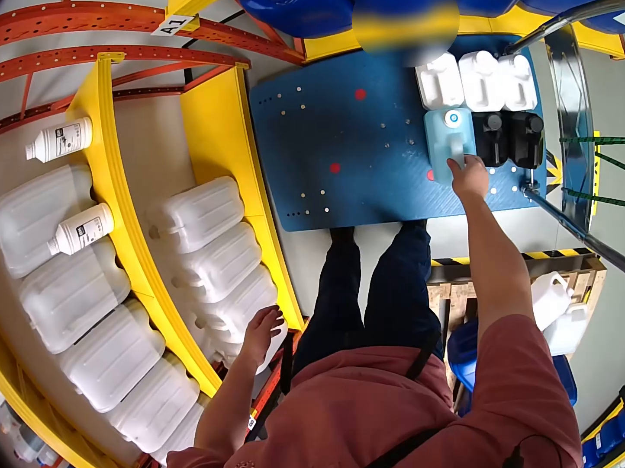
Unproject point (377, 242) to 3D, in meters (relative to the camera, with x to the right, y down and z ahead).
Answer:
(0.290, 0.039, 1.177)

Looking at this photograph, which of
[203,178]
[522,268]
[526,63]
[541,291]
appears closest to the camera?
[522,268]

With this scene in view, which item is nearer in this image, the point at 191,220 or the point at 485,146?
the point at 485,146

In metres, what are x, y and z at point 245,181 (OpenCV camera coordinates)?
(-0.315, -0.243, 1.206)

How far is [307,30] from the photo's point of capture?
0.812 m

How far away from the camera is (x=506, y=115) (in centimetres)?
51.6

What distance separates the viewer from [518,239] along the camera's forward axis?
99.1cm

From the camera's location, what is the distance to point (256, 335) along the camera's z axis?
0.521 meters

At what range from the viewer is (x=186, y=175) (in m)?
1.126

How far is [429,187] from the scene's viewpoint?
32.99 inches

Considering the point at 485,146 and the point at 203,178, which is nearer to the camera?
the point at 485,146

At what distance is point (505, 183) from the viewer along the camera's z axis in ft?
2.445

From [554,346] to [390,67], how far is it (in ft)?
4.816

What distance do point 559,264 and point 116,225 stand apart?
178.2 cm

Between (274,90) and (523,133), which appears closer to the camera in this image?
(523,133)

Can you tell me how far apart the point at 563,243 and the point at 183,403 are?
1741 mm

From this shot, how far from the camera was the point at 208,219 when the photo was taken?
1.020 m

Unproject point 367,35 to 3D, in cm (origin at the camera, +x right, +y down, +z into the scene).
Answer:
(17.6, -71.9, 74.9)

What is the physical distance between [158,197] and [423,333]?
3.705 ft

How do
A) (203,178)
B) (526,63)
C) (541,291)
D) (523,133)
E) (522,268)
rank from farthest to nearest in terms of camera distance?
1. (203,178)
2. (541,291)
3. (523,133)
4. (526,63)
5. (522,268)

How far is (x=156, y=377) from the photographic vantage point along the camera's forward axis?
0.660 meters

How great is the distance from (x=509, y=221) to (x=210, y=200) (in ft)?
4.534

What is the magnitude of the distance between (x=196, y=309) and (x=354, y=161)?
910 mm
